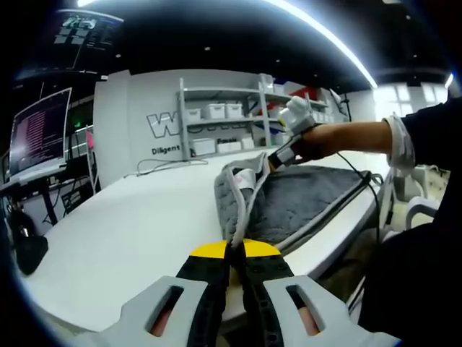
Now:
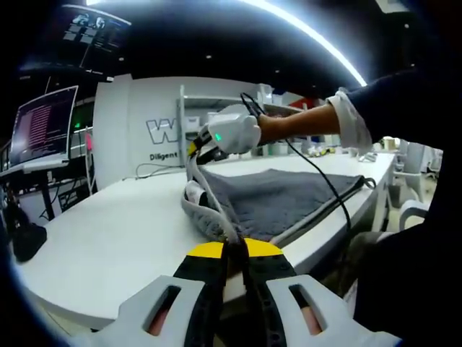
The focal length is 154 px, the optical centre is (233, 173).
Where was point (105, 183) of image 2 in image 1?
[108, 181]
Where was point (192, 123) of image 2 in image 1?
[193, 116]
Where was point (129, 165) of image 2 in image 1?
[131, 161]
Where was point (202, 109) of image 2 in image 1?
[203, 101]
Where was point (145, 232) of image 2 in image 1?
[145, 238]
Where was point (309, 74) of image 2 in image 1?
[310, 64]
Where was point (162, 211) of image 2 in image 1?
[163, 212]
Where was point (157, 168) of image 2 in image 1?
[158, 164]
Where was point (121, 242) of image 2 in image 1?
[121, 250]
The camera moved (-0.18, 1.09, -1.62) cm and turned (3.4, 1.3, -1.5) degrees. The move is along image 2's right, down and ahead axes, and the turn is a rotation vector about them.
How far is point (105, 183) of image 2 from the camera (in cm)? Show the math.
In image 1: (108, 181)
Lens distortion: too large to triangulate
Depth by eye ≈ 192.8 cm
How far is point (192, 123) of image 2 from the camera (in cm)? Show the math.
In image 1: (193, 116)
Lens distortion: small
With the camera's turn undone = (193, 116) rotated by (-3.4, -1.3, 1.5) degrees = (191, 125)
Disparity in y = 125 - 123 = 2 px, too small to triangulate
Depth by eye ≈ 236.6 cm
